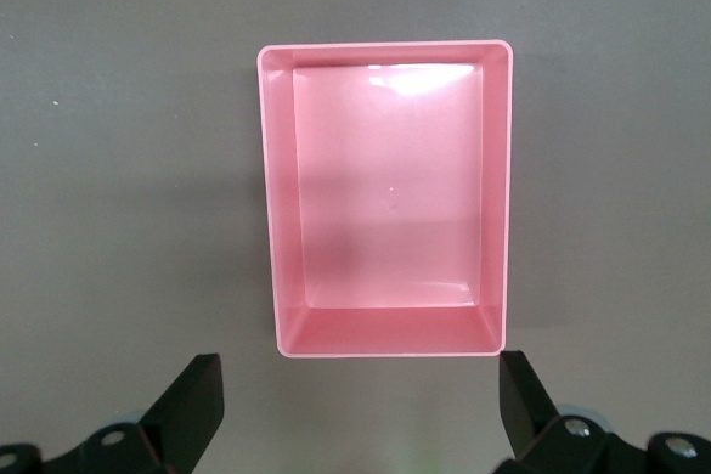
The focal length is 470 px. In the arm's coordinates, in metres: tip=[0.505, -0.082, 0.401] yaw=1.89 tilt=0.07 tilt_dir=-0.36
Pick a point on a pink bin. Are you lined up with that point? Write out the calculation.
Pink bin: at (387, 135)
Going straight down, the gripper lands at: (394, 181)
Offset right in the image ≈ -0.008 m
Offset up in the image ≈ 0.054 m
Image right, in the arm's axes = (cos(yaw), sin(yaw)) = (cos(1.89), sin(1.89)) = (-0.314, 0.949)
Image up, in the arm's axes = (-sin(yaw), cos(yaw)) = (-0.949, -0.314)
Move = offset right * image right + offset up * image up = -0.008 * (-0.314, 0.949) + 0.054 * (-0.949, -0.314) = (-0.049, -0.025) m
Target = tip + move = (0.505, -0.082) + (-0.049, -0.025) = (0.456, -0.107) m
Distance to move = sqrt((-0.049)^2 + (-0.025)^2) = 0.055 m
Lined up (within 0.02 m)? 0.055 >= 0.02, so no
